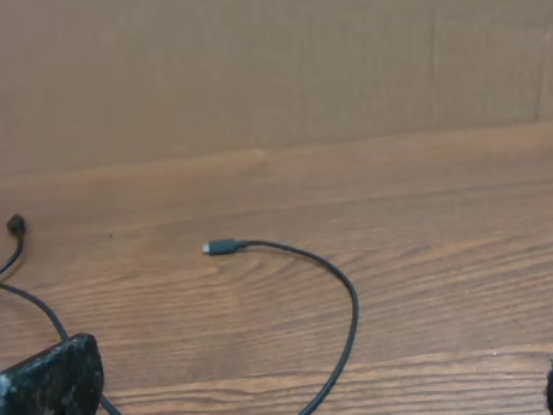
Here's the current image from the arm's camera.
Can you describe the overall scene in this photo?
A dark cable with a connector at its tip curves across a brown wood-grain surface, and more dark cable is visible at the left. A plain tan panel stands behind the surface. Dark gripper parts show at the lower edges of the photo.
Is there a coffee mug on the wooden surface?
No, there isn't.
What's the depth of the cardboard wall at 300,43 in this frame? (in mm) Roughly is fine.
561 mm
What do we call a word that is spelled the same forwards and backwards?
A word spelled the same in both directions is called a palindrome.
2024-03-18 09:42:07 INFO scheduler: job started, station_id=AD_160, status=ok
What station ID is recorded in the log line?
AD_160
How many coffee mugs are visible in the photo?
None.
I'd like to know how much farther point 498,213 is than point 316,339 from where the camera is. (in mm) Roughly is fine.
90 mm
